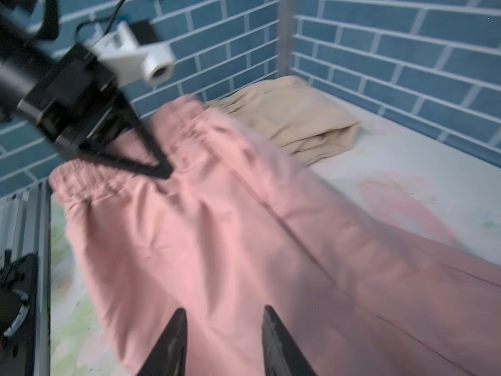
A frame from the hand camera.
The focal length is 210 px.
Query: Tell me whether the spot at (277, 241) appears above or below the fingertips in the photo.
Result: The spot at (277, 241) appears above the fingertips in the photo.
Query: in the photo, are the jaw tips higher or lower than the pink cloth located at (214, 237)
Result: The jaw tips are lower in the photo.
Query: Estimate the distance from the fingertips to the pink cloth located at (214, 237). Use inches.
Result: Straight-line range from the fingertips to the pink cloth located at (214, 237): 4.3 in.
